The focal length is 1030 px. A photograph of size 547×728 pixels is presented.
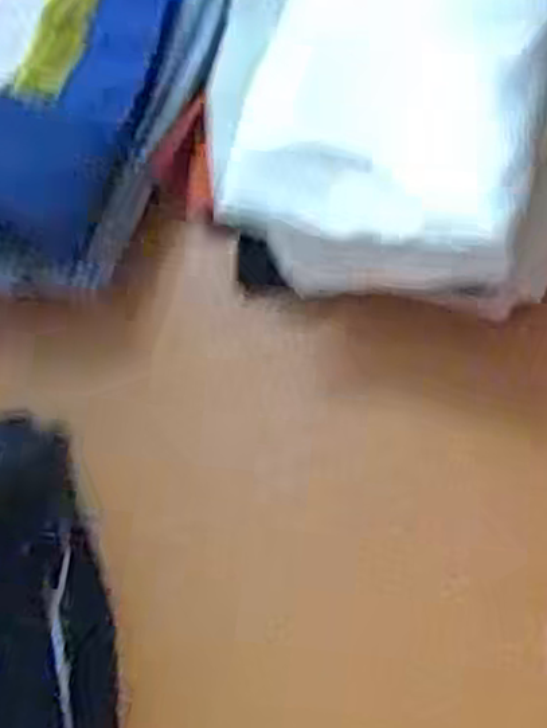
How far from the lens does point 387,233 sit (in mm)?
591

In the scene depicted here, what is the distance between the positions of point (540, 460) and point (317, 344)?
0.17m

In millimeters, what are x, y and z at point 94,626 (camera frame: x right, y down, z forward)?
(-115, 171, 718)

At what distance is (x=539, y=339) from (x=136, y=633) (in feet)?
1.08

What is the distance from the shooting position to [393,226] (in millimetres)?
589

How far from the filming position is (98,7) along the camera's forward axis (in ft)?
2.34

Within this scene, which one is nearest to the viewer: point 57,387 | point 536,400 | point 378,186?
point 378,186

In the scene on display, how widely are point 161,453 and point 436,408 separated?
19.0cm

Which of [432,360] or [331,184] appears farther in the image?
[432,360]

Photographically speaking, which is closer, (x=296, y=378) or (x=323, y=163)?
(x=323, y=163)

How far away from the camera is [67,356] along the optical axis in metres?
0.74

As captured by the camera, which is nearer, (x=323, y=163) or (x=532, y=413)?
(x=323, y=163)

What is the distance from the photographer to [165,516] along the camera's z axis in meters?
0.72

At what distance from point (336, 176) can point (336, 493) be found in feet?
0.71

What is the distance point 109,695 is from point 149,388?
0.654ft

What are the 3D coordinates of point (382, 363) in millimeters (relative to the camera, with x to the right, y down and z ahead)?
(73, -1, 685)

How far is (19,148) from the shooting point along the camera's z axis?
0.72 metres

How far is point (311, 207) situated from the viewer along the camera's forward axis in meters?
0.61

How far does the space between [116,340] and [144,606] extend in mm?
179

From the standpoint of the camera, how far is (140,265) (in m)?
0.73

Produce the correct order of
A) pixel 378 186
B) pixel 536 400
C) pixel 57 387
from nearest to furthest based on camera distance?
pixel 378 186 < pixel 536 400 < pixel 57 387

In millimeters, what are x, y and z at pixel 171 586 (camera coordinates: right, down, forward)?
(-66, 146, 717)

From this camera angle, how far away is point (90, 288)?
72.9 centimetres
